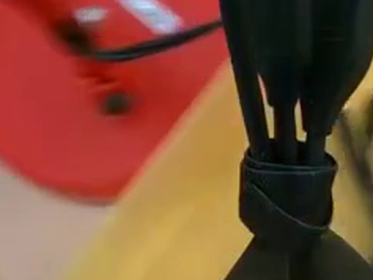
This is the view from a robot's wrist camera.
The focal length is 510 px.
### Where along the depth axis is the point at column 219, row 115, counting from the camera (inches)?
Looks like 9.0 in.

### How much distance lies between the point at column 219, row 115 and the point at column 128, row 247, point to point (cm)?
Looks like 7.2 cm.

